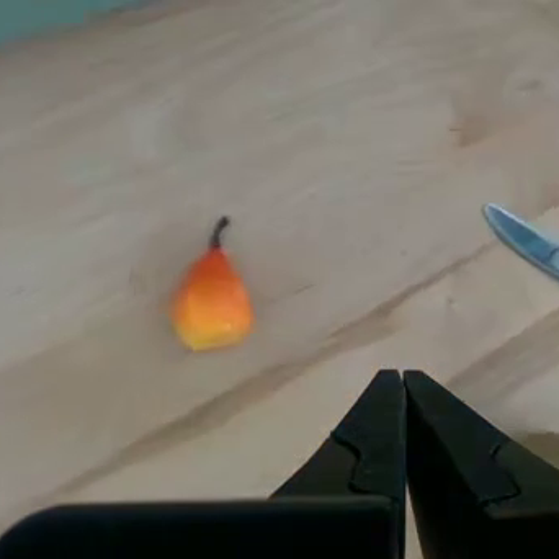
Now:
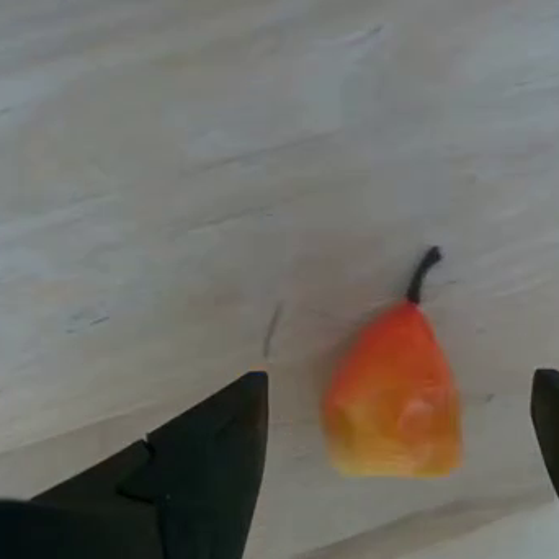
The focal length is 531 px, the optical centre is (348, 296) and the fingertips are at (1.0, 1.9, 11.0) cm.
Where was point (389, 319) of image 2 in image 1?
[203, 259]
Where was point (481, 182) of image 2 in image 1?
[247, 175]
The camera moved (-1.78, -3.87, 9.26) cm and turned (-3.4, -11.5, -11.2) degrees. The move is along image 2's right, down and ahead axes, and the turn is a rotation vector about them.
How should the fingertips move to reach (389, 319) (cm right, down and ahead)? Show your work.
Same point in image 1: (203, 259)
Lens distortion: small
Without the rotation = (203, 259) rotated by (3.4, 11.5, 11.2) degrees = (324, 212)
Disparity in y = 212 - 319 = -107 px
Pixels from centre = 212 - 296 = -84 px
Depth = (focal length * move down - pixels from centre * move ahead) / disparity = (531 * (-3.87) - (-84) * 9.26) / (-107) = (-2054.97 - (-777.84)) / (-107) = -1277.13 / (-107) = 11.9 cm
Right of the camera = (x - centre x) * depth / focal length = (389 - 348) * 11.9 / 531 = 0.9 cm
Down from the camera = (y - centre y) * depth / focal length = (319 - 296) * 11.9 / 531 = 0.5 cm
From the fingertips = (right, down, depth) - fingertips = (0.9, 0.5, 11.9) - (1.0, 1.9, 11.0) = (-0.1, -1.4, 0.9) cm
Would closing now pinch that exact spot? maybe
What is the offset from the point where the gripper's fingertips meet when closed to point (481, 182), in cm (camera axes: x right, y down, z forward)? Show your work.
Same point in image 1: (247, 175)
Lens distortion: small
Without the rotation = (247, 175) rotated by (3.4, 11.5, 11.2) degrees = (382, 136)
Disparity in x = 382 - 481 = -99 px
Pixels from centre = 382 - 348 = 34 px
Depth = (focal length * move right - pixels from centre * move ahead) / disparity = (531 * (-1.78) - 34 * 9.26) / (-99) = (-945.18 - 314.84) / (-99) = -1260.02 / (-99) = 12.7 cm
Right of the camera = (x - centre x) * depth / focal length = (481 - 348) * 12.7 / 531 = 3.2 cm
Down from the camera = (y - centre y) * depth / focal length = (182 - 296) * 12.7 / 531 = -2.7 cm
From the fingertips = (right, down, depth) - fingertips = (3.2, -2.7, 12.7) - (1.0, 1.9, 11.0) = (2.2, -4.6, 1.7) cm
Would closing now pinch that exact spot? no
